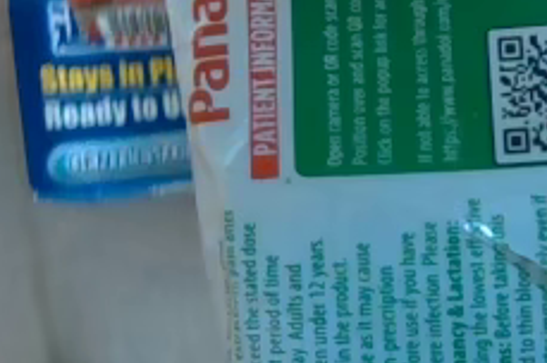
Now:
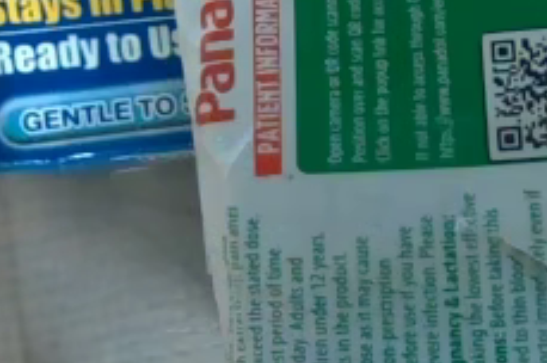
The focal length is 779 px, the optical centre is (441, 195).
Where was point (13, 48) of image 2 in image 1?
[62, 107]
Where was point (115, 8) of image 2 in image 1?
[138, 79]
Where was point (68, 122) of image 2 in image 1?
[102, 165]
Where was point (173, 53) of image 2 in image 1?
[181, 113]
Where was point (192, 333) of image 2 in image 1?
[181, 332]
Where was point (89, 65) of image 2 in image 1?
[118, 122]
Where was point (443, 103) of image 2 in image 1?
moved
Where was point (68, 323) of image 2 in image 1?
[81, 324]
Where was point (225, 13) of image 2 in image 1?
moved
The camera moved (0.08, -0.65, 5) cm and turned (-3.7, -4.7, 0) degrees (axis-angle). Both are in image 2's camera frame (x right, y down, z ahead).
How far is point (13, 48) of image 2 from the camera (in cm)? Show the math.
In image 1: (62, 107)
Lens distortion: small
Corrected for the turn = (62, 107) rotated by (3.7, 4.7, 0) degrees = (135, 60)
Disparity in x = 135 − 13 = 122 px
Pixels from centre = 135 − 441 = -306 px
Depth = (focal length × move right − pixels from centre × move ahead) ÷ disparity = (779 × 0.08 − (-306) × 5) ÷ 122 = (62.32 − (-1530)) ÷ 122 = 1592.32 ÷ 122 = 13.1 cm
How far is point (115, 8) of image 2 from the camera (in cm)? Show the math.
In image 1: (138, 79)
Lens distortion: small
Corrected for the turn = (138, 79) rotated by (3.7, 4.7, 0) degrees = (206, 31)
Disparity in x = 206 − 115 = 91 px
Pixels from centre = 206 − 441 = -235 px
Depth = (focal length × move right − pixels from centre × move ahead) ÷ disparity = (779 × 0.08 − (-235) × 5) ÷ 91 = (62.32 − (-1175)) ÷ 91 = 1237.32 ÷ 91 = 13.6 cm
